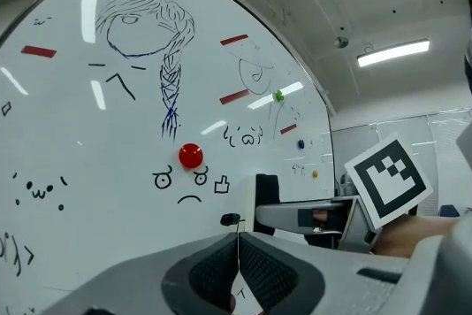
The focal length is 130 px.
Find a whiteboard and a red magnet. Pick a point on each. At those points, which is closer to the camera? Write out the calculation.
Whiteboard: pixel (134, 61), depth ≈ 11.3 cm
Red magnet: pixel (190, 154), depth ≈ 14.9 cm
Compare the depths: 11.3 < 14.9
Answer: whiteboard
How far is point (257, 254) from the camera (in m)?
0.080
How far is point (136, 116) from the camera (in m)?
0.119
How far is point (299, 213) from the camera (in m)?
0.132
